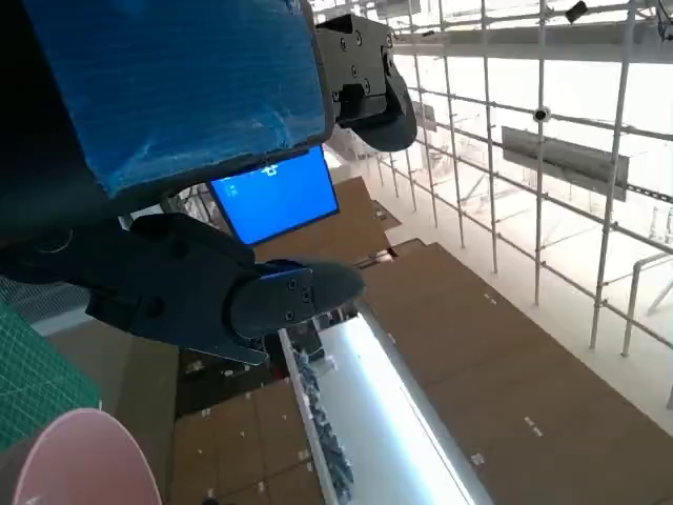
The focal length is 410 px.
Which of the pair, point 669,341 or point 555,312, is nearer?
point 669,341

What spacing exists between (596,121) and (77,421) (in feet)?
8.816

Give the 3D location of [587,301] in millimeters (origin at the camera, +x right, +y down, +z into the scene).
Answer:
(1741, 320, 2824)

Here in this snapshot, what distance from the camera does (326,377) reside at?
9.732ft

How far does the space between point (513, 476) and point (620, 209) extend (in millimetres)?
1590

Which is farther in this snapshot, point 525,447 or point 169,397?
point 169,397

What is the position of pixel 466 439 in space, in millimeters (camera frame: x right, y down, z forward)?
(690, 967, 2154)

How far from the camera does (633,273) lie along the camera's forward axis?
239.5 cm

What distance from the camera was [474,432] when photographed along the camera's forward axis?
2177 millimetres

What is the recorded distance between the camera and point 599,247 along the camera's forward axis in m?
2.600

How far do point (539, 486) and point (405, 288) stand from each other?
65.85 inches

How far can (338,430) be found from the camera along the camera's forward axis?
8.466ft

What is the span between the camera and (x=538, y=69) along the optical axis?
2510 mm

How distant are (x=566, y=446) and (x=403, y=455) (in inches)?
33.47

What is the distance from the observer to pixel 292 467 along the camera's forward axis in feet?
7.311

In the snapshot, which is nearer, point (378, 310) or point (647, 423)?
point (647, 423)

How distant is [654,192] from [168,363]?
10.277 ft

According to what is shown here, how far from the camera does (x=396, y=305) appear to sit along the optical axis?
3.151 meters

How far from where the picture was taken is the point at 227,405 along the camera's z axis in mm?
2667

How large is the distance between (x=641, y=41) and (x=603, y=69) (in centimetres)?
26.2

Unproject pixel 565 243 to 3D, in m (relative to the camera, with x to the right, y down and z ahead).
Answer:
(1.609, -0.081, 2.865)
